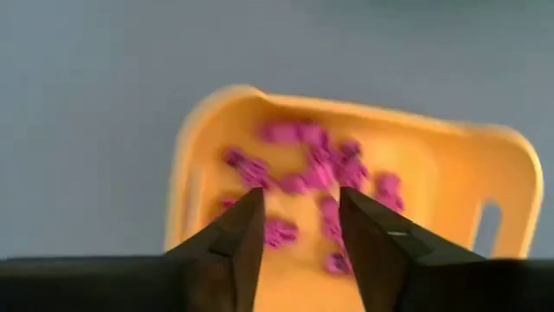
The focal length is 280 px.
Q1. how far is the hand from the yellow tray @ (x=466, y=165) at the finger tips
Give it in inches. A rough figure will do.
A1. Looks like 4in.

